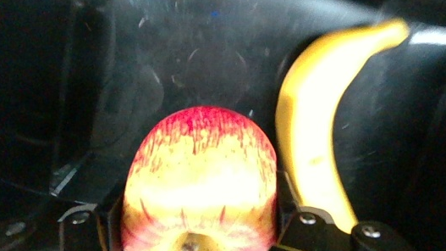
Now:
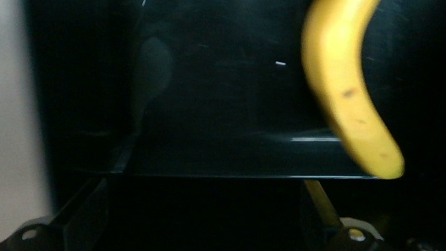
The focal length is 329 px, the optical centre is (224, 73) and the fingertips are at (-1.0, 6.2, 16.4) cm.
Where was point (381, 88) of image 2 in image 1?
[349, 160]
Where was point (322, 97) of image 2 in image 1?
[286, 161]
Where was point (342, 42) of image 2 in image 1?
[315, 106]
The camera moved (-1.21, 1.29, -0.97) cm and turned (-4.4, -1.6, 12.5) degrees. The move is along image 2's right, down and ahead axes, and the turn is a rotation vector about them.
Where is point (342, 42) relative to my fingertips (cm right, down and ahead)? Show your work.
Match in image 1: (315, 106)
Lens distortion: small
Corrected for the turn = (315, 106) rotated by (4.4, 1.6, -12.5) degrees = (327, 59)
Parallax in y = 59 − 42 = 17 px
Pixels from centre = 59 − 73 = -14 px
Depth = (focal length × move down − pixels from centre × move ahead) ÷ parallax = (329 × 1.29 − (-14) × (-0.97)) ÷ 17 = (424.41 − 13.58) ÷ 17 = 410.83 ÷ 17 = 24.2 cm
Right of the camera = (x − centre x) × depth ÷ focal length = (342 − 224) × 24.2 ÷ 329 = 8.7 cm
Down from the camera = (y − centre y) × depth ÷ focal length = (42 − 73) × 24.2 ÷ 329 = -2.3 cm
Offset = (right, down, depth) − fingertips = (8.7, -2.3, 24.2) − (-1.0, 6.2, 16.4) = (9.7, -8.5, 7.8) cm
Between the fingers? no
